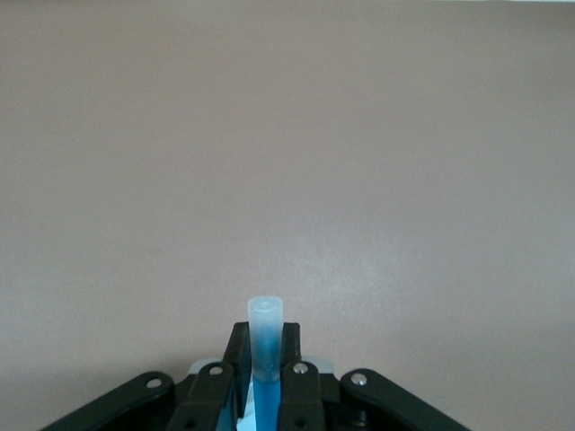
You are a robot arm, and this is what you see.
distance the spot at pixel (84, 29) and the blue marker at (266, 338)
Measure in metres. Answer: 0.413 metres
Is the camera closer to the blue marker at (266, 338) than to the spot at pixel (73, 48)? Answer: yes
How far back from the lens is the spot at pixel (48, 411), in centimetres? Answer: 27.1 centimetres
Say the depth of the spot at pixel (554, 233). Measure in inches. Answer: 13.9 inches
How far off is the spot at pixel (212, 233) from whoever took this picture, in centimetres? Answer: 32.4 centimetres
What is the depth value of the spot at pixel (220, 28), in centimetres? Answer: 39.6 centimetres
